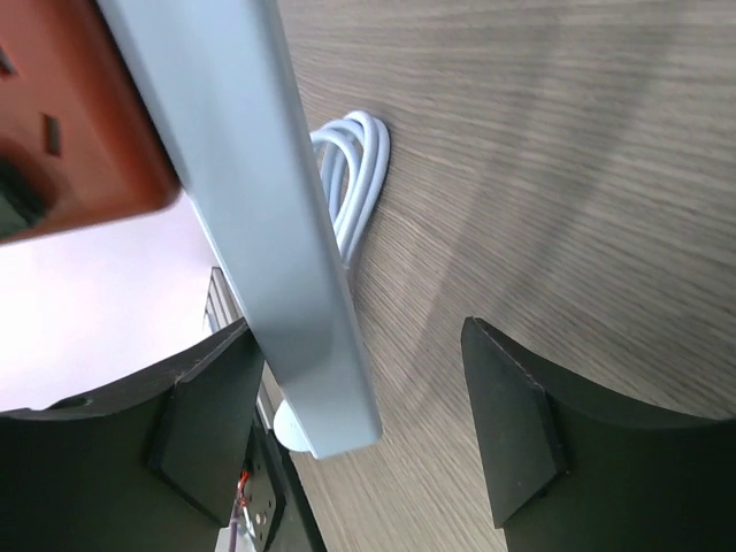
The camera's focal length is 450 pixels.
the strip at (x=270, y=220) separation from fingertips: 2.4 inches
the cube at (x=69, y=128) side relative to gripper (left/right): left
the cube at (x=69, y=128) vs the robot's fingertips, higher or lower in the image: higher
